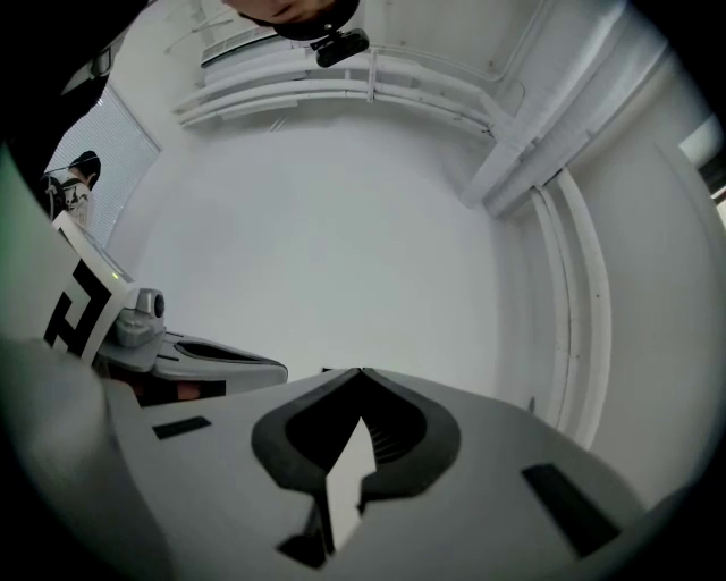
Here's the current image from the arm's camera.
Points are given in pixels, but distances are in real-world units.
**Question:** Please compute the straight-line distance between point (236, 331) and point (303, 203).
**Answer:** 786 mm.

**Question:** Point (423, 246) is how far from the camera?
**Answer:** 884 mm.

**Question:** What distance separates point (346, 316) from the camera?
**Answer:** 779 mm.

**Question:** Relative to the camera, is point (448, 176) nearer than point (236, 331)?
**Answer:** No.

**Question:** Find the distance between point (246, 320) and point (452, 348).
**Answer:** 1028 mm.

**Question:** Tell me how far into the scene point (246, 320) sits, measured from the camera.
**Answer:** 740 mm.

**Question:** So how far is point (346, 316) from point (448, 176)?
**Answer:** 1183 mm.

